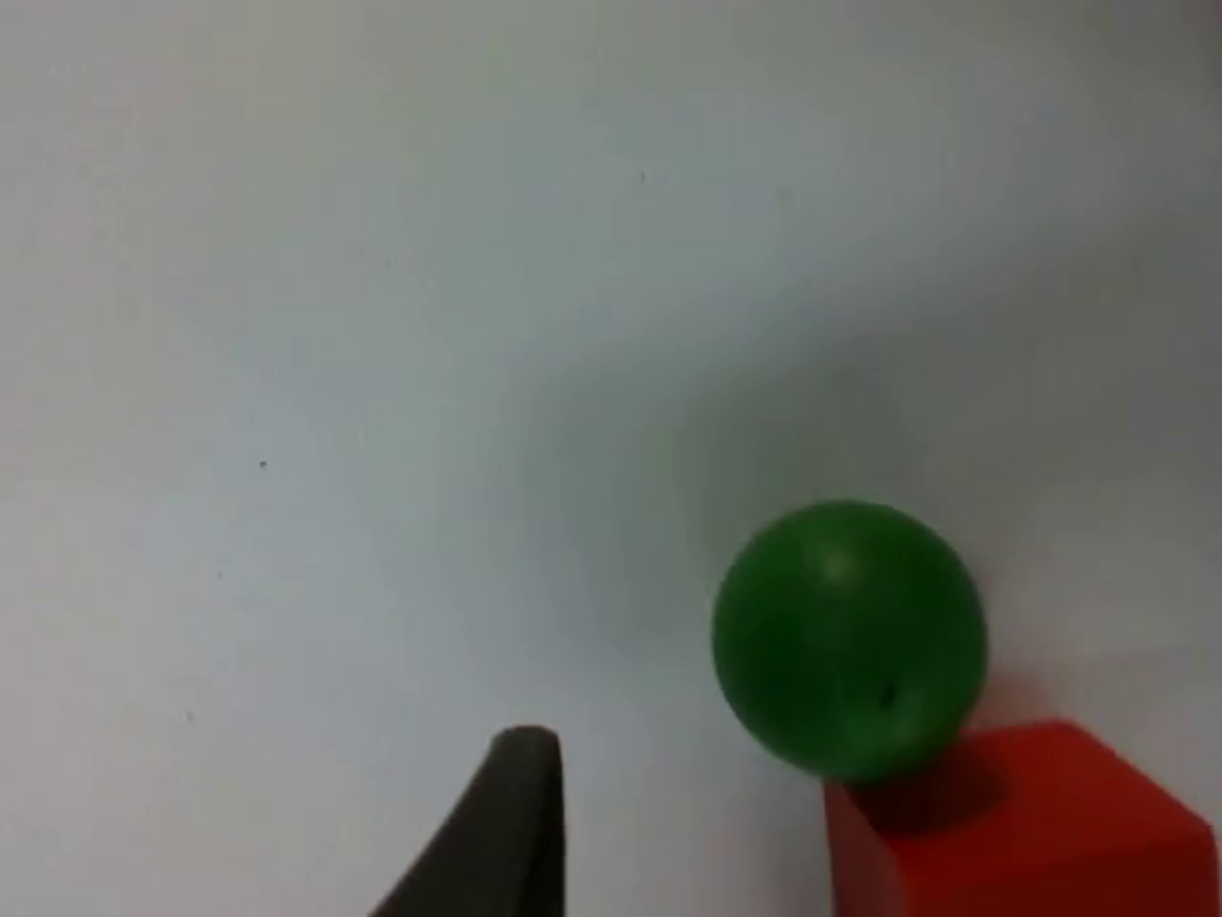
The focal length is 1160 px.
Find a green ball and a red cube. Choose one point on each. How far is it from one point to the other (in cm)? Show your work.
Green ball: pixel (850, 639), depth ≈ 17.8 cm
Red cube: pixel (1020, 831), depth ≈ 18.3 cm
Gap across the image ≈ 4.1 cm
Depth gap = 18.3 - 17.8 = 0.5 cm
Straight-line distance = √(gap across the image² + depth gap²) = √(4.1² + 0.5²) = 4.1 cm
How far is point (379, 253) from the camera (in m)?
0.205
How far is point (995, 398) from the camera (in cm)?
21.9
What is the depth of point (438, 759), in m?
0.217
